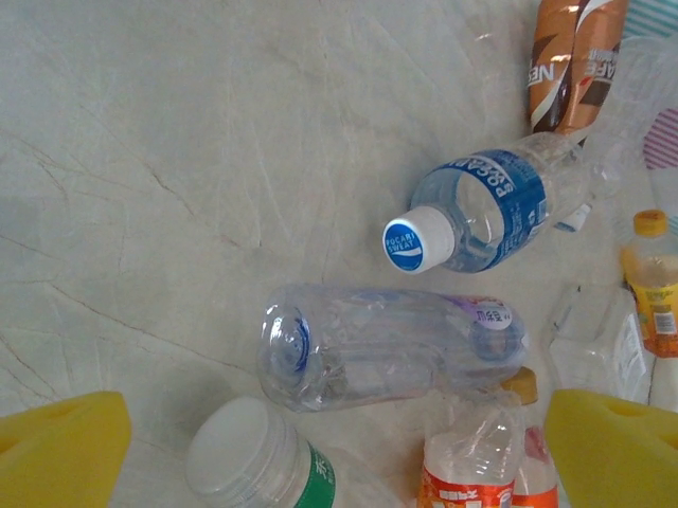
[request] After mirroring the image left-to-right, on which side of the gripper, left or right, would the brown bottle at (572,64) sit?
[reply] Left.
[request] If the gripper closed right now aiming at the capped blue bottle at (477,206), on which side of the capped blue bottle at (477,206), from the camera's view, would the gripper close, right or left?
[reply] Left.
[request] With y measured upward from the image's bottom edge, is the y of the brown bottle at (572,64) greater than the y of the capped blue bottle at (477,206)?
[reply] Yes.
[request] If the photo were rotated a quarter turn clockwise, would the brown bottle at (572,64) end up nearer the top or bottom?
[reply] Bottom.
